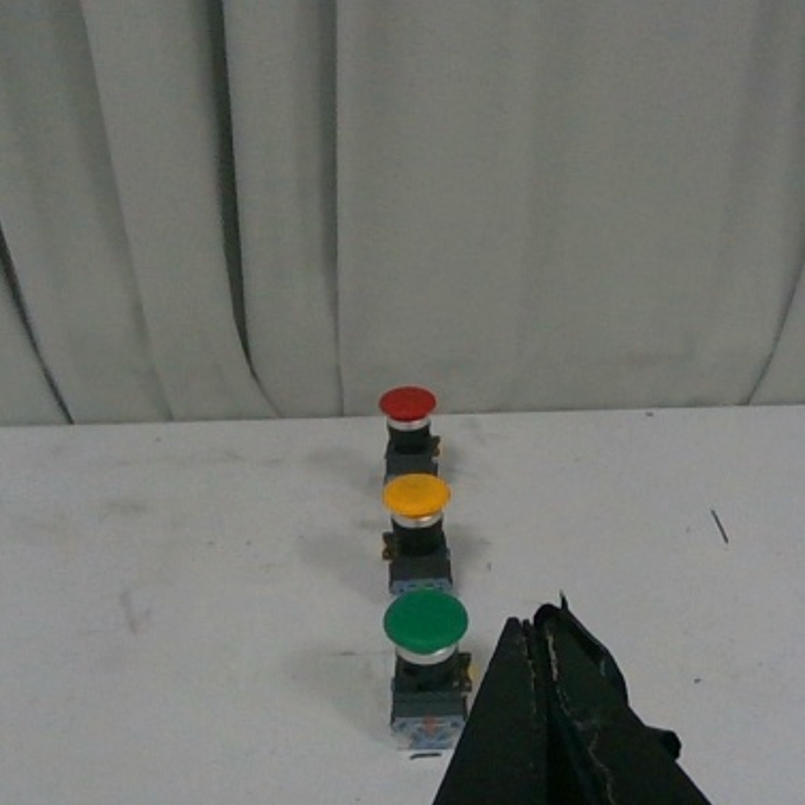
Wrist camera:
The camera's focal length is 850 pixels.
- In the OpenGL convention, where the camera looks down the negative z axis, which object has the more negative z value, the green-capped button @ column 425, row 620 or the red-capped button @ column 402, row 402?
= the red-capped button
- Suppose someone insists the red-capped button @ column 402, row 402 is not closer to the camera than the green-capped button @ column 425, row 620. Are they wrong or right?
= right
